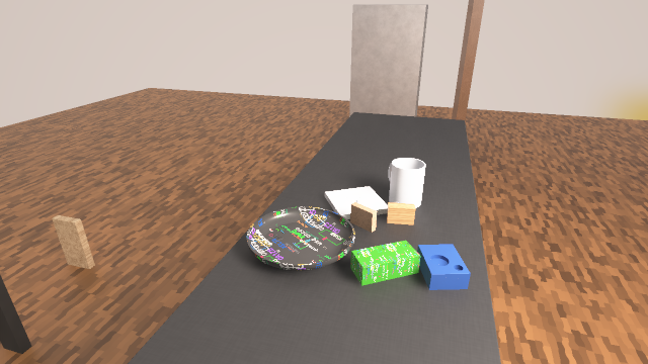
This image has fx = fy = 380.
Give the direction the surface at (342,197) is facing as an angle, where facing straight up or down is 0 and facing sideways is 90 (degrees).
~0 deg

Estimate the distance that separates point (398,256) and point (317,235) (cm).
~20.8 cm

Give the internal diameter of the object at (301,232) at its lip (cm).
~22.5 cm

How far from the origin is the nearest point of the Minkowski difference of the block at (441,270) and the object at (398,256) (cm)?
~0.7 cm

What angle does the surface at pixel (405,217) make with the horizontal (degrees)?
~90 deg

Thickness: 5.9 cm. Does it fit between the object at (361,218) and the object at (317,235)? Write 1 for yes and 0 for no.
0

